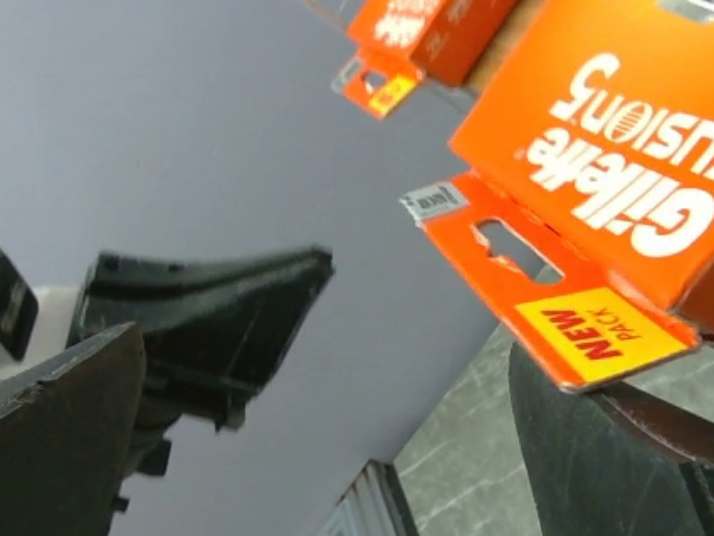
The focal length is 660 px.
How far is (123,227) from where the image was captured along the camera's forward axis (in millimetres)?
730

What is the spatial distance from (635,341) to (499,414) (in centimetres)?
69.9

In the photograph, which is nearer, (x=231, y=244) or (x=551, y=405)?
(x=551, y=405)

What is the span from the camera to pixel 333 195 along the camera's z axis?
2.522ft

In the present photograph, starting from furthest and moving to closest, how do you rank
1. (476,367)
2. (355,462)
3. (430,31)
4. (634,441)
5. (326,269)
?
(355,462), (476,367), (326,269), (430,31), (634,441)

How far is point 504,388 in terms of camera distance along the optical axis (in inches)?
31.24

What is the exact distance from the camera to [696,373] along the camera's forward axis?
23.27 inches

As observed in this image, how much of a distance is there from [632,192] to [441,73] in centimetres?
14.3

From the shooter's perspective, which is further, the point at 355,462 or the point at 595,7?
the point at 355,462

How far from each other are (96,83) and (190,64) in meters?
0.096

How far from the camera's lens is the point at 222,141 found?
714mm

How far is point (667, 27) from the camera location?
0.134 metres

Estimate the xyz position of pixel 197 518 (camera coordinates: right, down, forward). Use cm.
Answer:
(-22.5, 35.2, 92.7)

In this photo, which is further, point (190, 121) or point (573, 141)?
point (190, 121)

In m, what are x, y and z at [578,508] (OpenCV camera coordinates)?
(0.035, 0.037, 0.104)

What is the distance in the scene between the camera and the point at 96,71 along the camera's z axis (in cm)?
65.6

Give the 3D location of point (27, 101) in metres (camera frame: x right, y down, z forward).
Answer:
(-0.332, -0.168, 0.653)

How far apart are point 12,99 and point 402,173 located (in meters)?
0.422

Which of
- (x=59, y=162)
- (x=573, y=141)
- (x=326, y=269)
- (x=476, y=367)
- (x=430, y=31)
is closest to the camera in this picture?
(x=573, y=141)

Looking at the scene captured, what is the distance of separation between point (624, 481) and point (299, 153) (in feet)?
2.224

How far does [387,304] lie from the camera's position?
2.779ft

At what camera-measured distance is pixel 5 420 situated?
0.295ft

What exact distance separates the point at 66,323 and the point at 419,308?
0.576m
